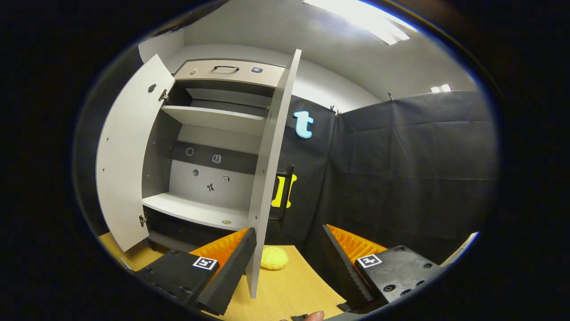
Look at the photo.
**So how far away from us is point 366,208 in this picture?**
About 750 mm

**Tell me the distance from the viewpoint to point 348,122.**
About 1091 mm

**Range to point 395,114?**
About 694 mm

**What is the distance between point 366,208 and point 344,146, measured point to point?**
About 589 mm

